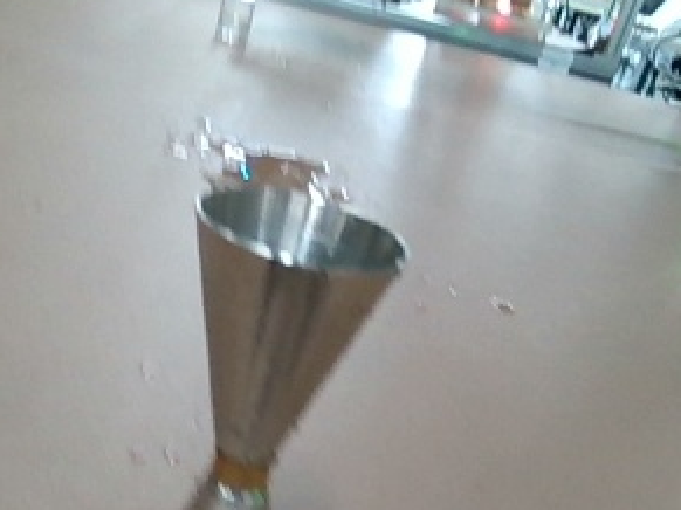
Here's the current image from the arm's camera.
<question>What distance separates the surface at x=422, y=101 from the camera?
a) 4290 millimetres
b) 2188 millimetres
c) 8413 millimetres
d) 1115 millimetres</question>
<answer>d</answer>
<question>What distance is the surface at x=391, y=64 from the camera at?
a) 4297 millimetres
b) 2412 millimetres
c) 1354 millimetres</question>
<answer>c</answer>
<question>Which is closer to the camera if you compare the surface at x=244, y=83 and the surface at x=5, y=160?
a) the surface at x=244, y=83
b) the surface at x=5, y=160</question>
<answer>b</answer>
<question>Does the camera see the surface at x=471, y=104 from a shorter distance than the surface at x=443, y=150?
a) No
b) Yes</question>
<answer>a</answer>
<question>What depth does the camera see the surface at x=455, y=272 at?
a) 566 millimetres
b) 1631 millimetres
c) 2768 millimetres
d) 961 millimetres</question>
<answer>a</answer>
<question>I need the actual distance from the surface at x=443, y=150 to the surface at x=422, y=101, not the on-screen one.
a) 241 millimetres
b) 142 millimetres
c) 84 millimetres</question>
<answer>a</answer>
